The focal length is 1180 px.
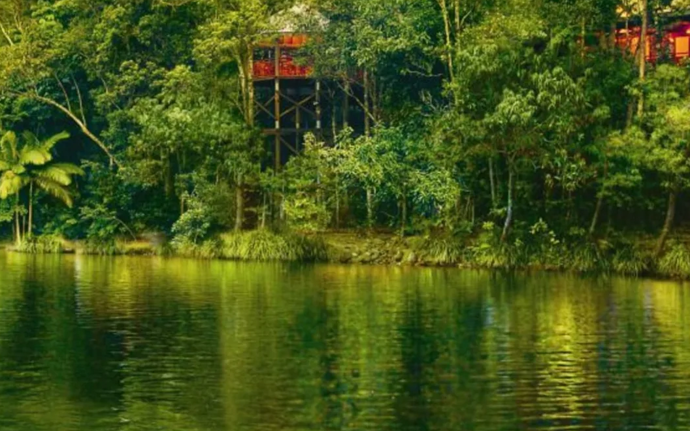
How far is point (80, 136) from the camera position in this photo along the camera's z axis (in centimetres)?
5310

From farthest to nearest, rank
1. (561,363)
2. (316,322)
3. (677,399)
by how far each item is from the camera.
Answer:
(316,322) → (561,363) → (677,399)

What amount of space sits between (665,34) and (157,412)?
30498mm

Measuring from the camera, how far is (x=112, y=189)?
47.7 meters

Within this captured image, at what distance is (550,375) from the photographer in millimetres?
16775

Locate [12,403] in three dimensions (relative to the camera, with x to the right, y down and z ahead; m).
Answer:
(-4.09, 2.32, 14.28)

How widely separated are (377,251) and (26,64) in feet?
62.6

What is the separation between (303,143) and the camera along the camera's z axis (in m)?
49.2

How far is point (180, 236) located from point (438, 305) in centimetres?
1953

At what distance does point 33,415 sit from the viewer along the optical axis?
13.6m

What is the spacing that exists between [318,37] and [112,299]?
17061 millimetres

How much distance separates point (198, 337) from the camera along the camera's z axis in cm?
2056

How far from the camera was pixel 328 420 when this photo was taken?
44.1 ft

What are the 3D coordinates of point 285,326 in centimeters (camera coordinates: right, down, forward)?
(-112, 209, 2226)

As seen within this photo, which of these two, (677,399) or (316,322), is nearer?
(677,399)

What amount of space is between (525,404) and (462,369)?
2.75 metres

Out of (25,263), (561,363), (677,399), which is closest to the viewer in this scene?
(677,399)

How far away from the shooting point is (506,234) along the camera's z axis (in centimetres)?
3699

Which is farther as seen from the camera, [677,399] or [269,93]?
[269,93]

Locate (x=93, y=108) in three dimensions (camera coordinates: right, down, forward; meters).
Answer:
(-11.19, -4.77, 51.75)

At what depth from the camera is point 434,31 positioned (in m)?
42.1

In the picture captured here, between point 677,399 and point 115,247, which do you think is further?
point 115,247

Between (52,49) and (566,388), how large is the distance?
37.6 metres
